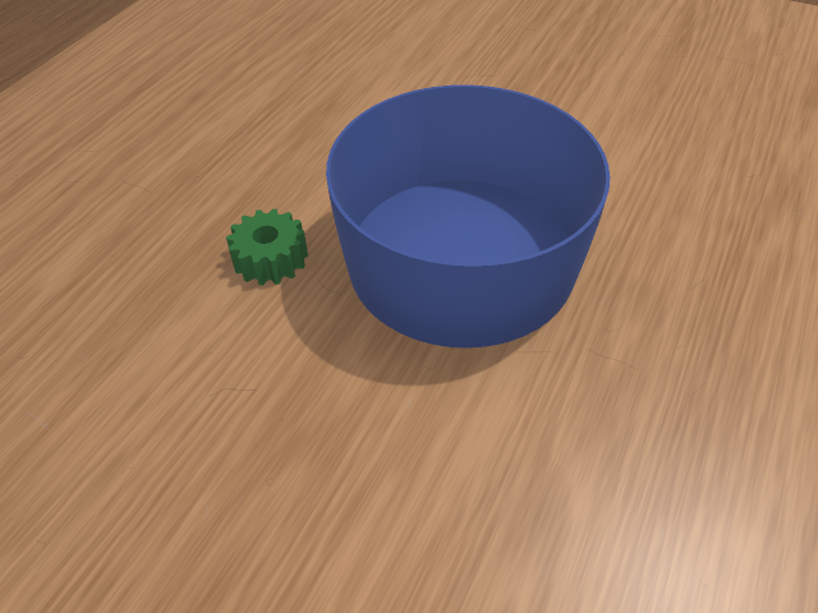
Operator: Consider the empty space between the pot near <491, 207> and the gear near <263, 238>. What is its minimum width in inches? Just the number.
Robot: 0.8
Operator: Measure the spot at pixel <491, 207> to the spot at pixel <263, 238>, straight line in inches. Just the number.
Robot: 5.3
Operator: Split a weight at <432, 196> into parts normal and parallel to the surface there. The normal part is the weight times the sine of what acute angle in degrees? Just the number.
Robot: 90
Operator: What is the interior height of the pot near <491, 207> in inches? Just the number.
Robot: 2.5
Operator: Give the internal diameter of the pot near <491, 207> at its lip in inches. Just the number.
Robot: 5.3
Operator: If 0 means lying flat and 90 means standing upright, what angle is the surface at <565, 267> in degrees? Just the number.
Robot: 85
